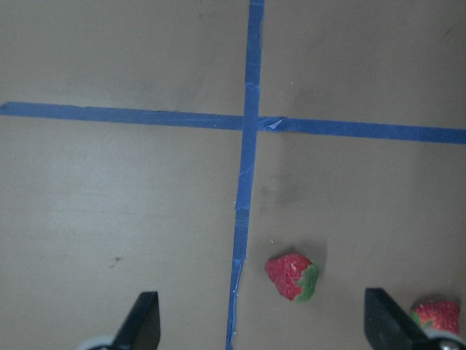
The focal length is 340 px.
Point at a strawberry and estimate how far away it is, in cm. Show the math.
Location: (293, 273)
Opposite edges: (282, 257), (309, 297)
Size in pixels = sqrt((309 - 282)^2 + (297 - 257)^2) = 48 px
True size ≈ 3.2 cm
Distance from the camera = focal length * true size / size in pixels = 340 * 3.2 / 48 = 22.7 cm
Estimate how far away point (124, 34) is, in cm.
22.5
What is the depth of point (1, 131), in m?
0.243
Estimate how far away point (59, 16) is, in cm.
22.5
